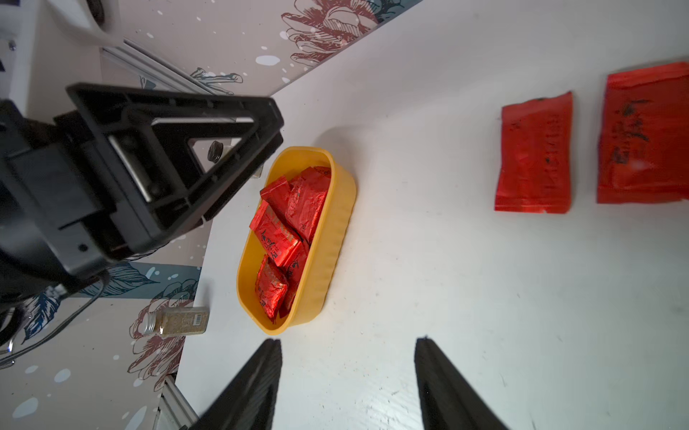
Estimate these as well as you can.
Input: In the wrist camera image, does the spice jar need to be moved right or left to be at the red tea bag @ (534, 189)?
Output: Right.
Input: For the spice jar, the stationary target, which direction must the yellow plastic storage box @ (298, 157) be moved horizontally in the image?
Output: Left.
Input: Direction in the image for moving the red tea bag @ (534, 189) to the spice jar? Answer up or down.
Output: Down.
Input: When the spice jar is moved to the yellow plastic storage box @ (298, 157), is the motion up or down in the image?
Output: Up.
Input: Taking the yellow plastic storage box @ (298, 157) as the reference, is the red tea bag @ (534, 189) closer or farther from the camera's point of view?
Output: Closer.
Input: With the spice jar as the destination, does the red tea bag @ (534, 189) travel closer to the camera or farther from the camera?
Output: Farther.
